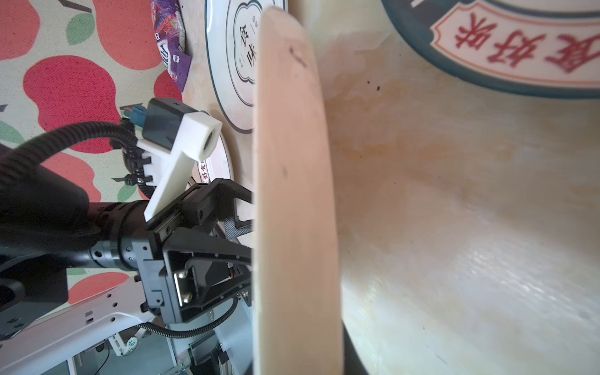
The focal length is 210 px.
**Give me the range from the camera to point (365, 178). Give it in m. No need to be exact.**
0.15

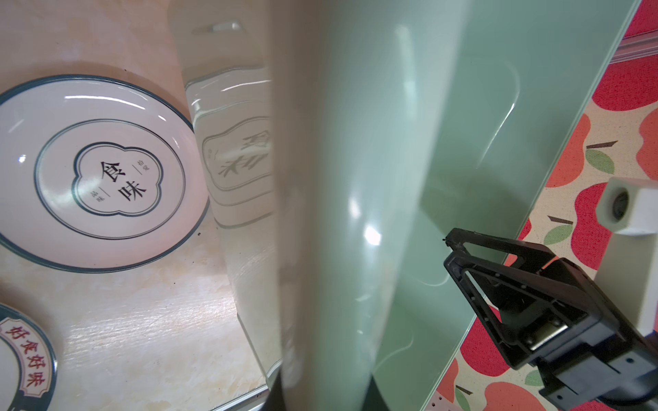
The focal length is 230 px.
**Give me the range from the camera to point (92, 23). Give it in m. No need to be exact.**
0.22

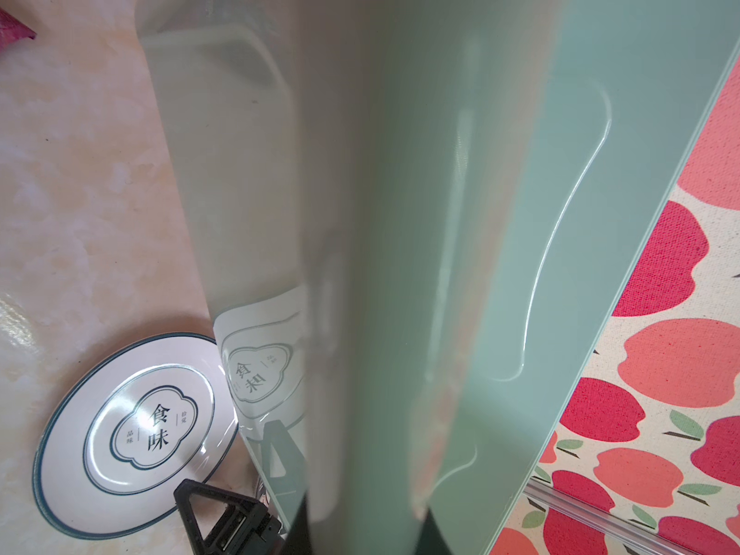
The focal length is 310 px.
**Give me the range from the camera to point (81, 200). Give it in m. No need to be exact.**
0.25

